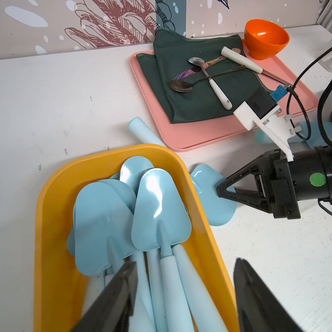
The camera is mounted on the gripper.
approach-axis distance from the fingertips to the yellow box at <47, 230>:
3 inches
remaining fingertip advance to the light blue shovels at <153, 218>:
4 inches
the yellow box at <47, 230> L-R distance from jaws:
Left: 6 inches
